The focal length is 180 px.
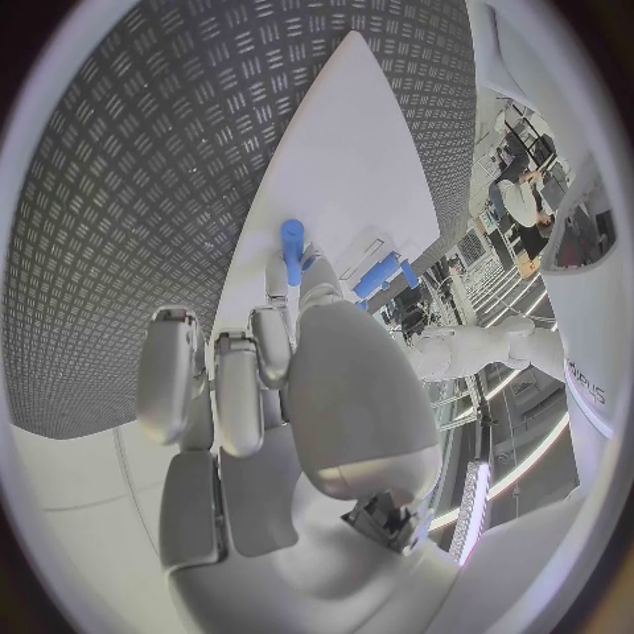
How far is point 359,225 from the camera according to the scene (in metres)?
0.151

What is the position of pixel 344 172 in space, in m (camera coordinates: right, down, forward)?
(0.021, -0.073, 0.097)

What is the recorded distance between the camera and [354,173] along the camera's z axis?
0.101 meters

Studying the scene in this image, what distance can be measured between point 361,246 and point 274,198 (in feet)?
0.340

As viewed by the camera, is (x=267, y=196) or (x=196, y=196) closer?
(x=196, y=196)

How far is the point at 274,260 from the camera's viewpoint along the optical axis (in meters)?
0.123

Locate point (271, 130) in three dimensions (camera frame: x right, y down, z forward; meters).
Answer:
(-0.018, -0.067, 0.062)

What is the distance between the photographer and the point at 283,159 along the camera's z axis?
2.96 inches

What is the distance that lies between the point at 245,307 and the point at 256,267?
0.049 m

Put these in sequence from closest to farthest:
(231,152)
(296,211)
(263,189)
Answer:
(231,152) < (263,189) < (296,211)

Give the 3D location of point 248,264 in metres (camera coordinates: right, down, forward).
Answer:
(-0.046, -0.031, 0.126)

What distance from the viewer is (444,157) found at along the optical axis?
0.383 ft

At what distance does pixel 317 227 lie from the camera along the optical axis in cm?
12.9

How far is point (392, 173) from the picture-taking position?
0.114m

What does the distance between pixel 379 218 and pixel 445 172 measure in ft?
0.317

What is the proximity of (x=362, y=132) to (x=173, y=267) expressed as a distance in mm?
129

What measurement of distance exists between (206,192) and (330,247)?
0.112m

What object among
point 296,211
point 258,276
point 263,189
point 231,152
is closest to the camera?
point 231,152

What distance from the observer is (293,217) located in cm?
11.0

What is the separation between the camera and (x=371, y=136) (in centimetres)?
8.2

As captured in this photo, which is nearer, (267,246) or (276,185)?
(276,185)

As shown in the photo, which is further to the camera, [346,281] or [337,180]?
[346,281]
